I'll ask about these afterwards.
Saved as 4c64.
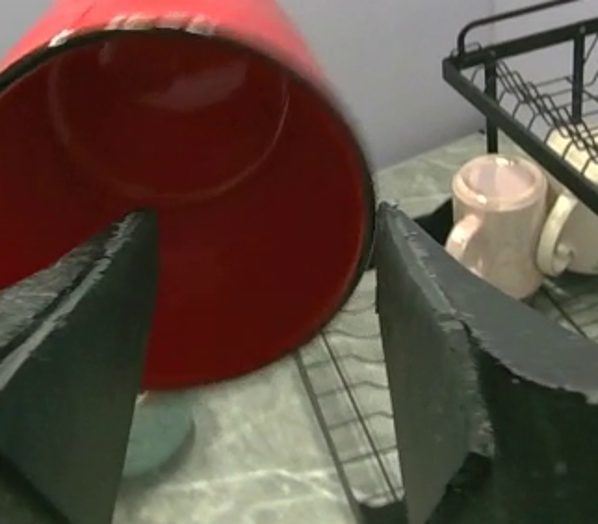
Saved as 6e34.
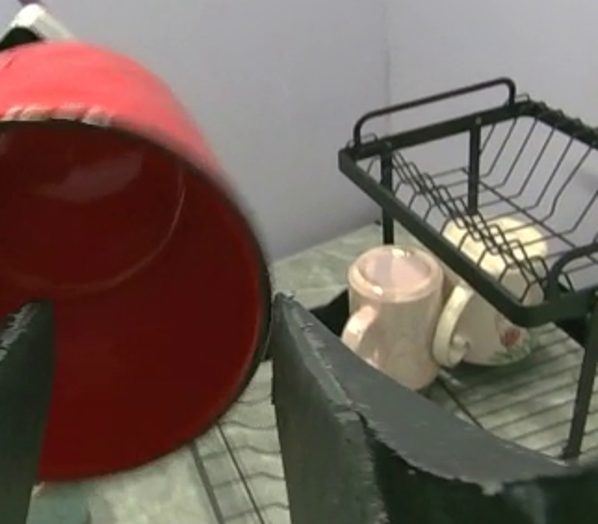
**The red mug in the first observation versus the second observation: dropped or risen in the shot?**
Risen.

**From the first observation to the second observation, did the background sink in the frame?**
Yes.

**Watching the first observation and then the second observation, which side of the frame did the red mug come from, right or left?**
Right.

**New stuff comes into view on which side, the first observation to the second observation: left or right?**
Right.

